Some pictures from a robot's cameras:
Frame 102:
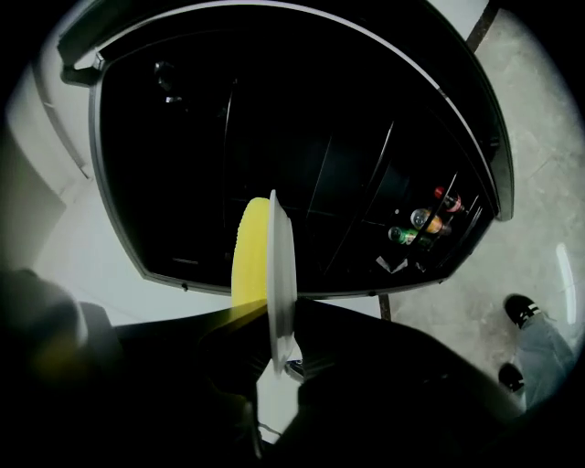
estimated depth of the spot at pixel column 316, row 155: 14 inches
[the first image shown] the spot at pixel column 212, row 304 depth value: 20 inches
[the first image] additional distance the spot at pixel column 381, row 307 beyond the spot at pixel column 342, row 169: 13 inches
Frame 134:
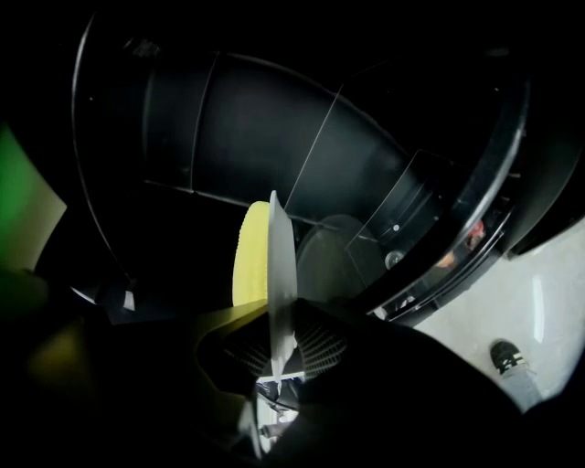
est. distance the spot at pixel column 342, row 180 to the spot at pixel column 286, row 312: 11 inches
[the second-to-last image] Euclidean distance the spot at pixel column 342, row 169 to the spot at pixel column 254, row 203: 14 inches
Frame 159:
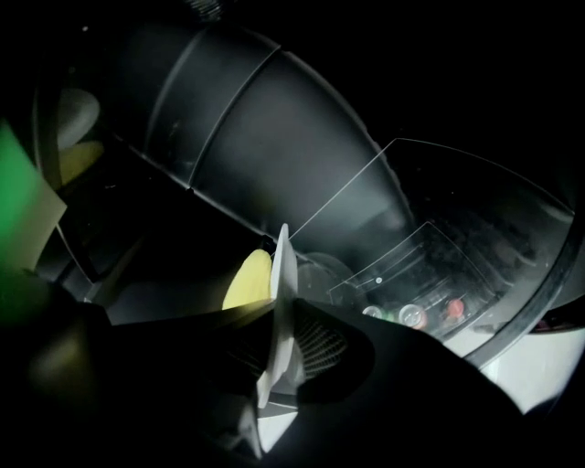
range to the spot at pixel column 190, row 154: 7 inches
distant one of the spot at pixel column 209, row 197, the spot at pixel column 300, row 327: The spot at pixel column 209, row 197
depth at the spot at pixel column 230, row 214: 10 inches
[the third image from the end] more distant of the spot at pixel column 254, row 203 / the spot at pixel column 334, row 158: The spot at pixel column 334, row 158
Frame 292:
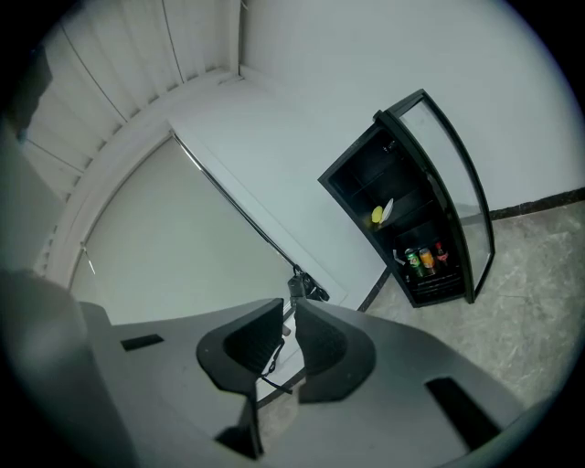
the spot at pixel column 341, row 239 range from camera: 41 inches
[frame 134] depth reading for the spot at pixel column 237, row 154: 9 inches
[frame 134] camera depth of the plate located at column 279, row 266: 4 inches
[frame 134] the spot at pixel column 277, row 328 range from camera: 3 inches
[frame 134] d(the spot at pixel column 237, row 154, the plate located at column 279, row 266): 9 inches
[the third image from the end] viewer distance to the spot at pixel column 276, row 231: 4 inches
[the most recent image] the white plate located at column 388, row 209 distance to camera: 24 inches
